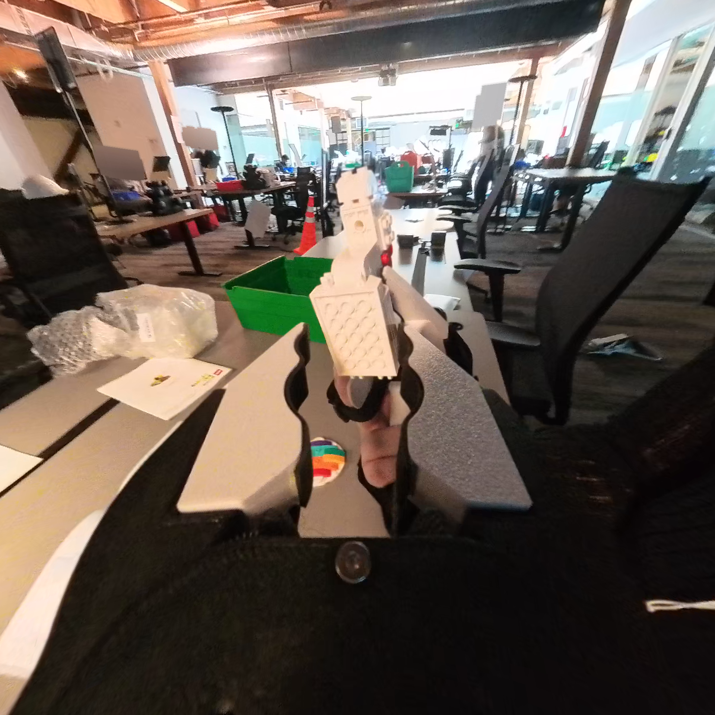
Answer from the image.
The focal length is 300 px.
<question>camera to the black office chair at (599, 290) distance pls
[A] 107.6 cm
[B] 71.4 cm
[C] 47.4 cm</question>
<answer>B</answer>
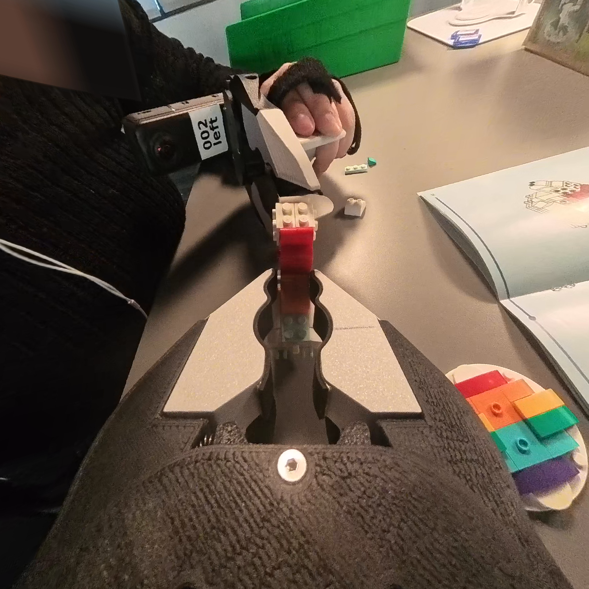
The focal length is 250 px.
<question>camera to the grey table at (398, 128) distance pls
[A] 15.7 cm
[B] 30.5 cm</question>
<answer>B</answer>
